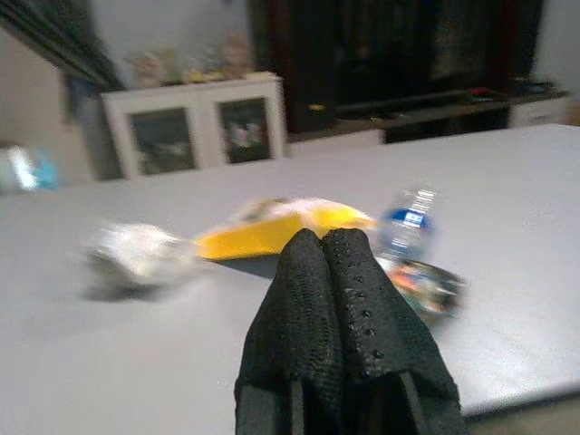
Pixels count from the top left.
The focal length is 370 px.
Find which of the point at (333,270) and the point at (209,250) lies farther from the camera. The point at (209,250)
Find which of the point at (82,309) and the point at (537,395) lies farther from the camera. The point at (82,309)
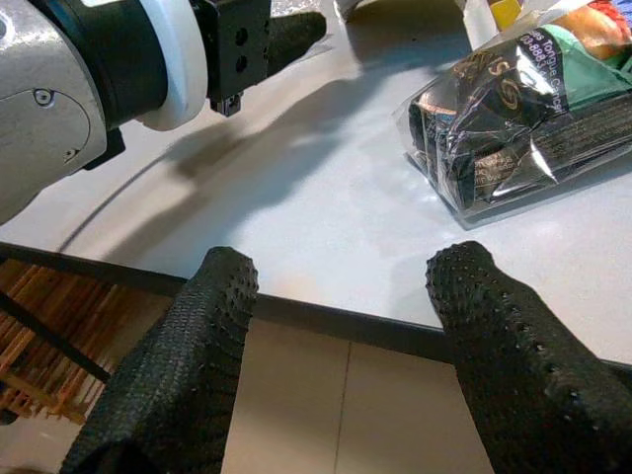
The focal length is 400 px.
Find which of the point at (385,128) and the point at (472,226) lies farther from the camera. The point at (385,128)
Find which of the point at (104,102) and the point at (290,55) lies farther from the camera. The point at (290,55)
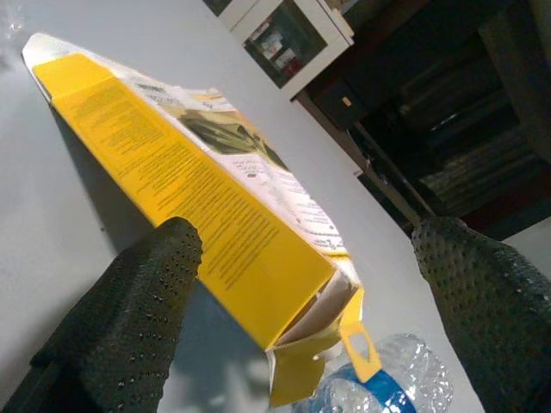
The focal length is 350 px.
Find which of the point at (536,288) and the point at (260,379) lies farther from the camera. The point at (260,379)
Find which of the point at (340,380) and the point at (476,374) lies farther from the camera. The point at (340,380)
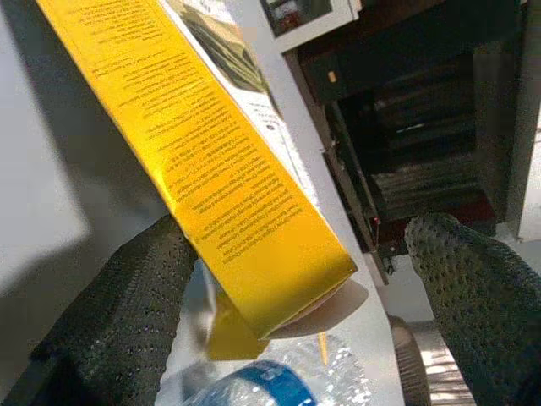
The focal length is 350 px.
Find which of the point at (295,297) and the point at (172,44) lies farther from the camera. The point at (172,44)
Find which of the point at (121,328) and the point at (317,235) lies farther from the camera. The point at (317,235)
